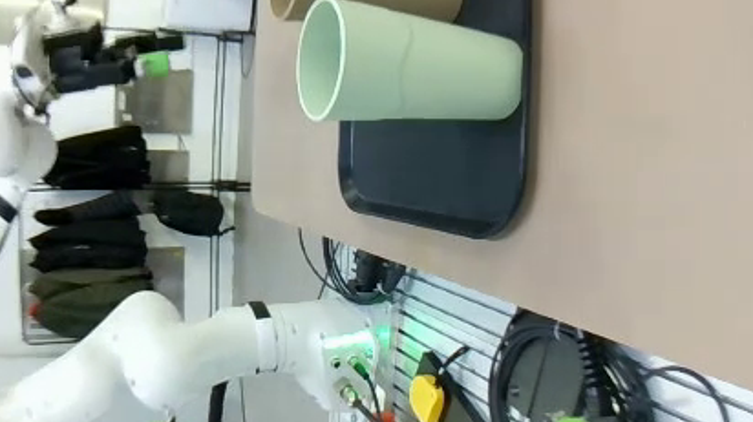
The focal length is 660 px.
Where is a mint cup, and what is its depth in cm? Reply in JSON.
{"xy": [373, 64], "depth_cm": 42.0}
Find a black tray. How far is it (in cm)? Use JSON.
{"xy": [450, 176], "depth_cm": 58.8}
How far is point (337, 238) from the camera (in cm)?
82.1
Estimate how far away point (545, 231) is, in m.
0.47
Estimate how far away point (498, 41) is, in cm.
47.7
